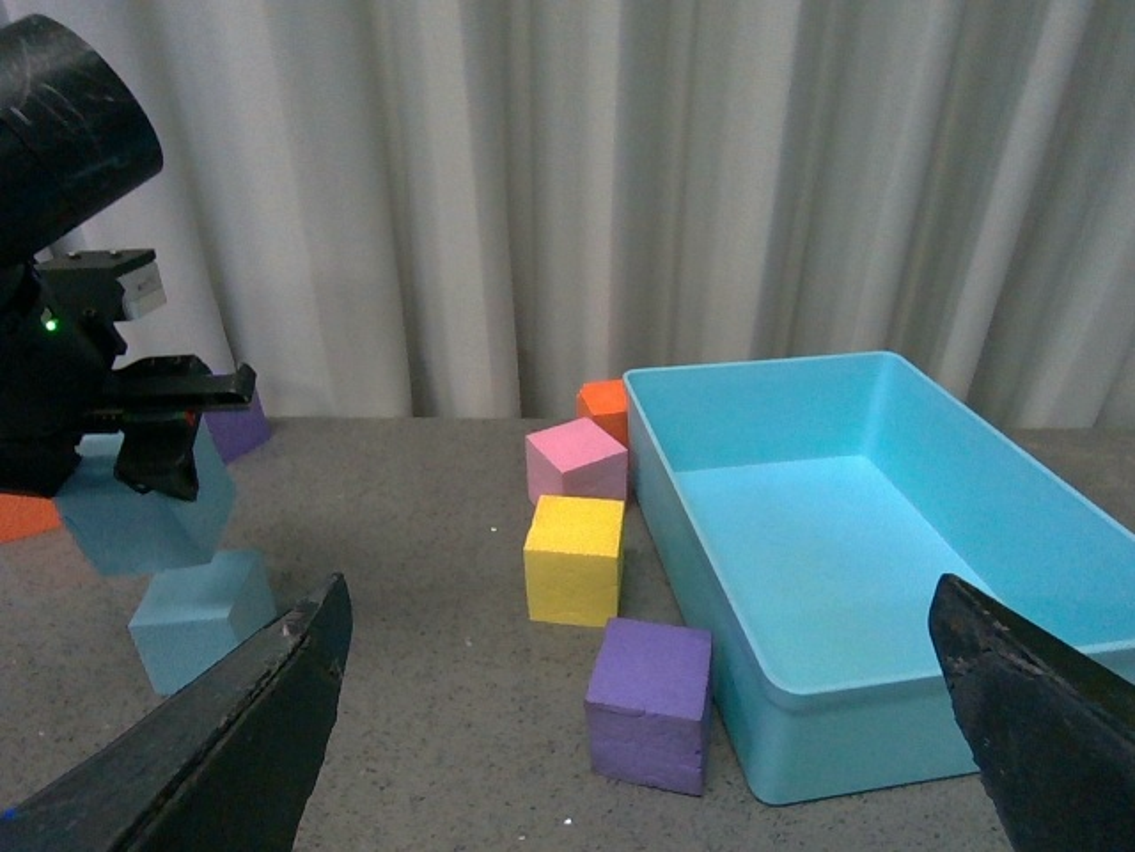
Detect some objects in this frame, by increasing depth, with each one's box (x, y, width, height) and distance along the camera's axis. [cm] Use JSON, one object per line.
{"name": "purple cube", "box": [585, 618, 126, 177], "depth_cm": 33.9}
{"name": "yellow cube", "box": [523, 495, 101, 132], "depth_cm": 43.7}
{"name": "pink cube", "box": [525, 417, 103, 87], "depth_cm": 53.0}
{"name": "light blue bin", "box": [626, 353, 509, 451], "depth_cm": 56.6}
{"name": "orange cube", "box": [576, 378, 54, 69], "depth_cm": 61.5}

